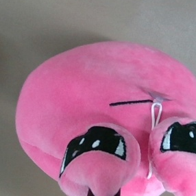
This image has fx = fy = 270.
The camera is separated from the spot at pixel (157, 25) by 401 mm.
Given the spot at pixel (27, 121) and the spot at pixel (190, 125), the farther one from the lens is the spot at pixel (27, 121).
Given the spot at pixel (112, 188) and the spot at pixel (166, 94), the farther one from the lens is the spot at pixel (166, 94).
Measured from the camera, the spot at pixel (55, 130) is 212 mm away.
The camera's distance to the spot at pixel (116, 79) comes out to 217 mm.
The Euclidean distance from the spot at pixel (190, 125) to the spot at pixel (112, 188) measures 69 mm.
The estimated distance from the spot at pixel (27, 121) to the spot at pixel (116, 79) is 86 mm.
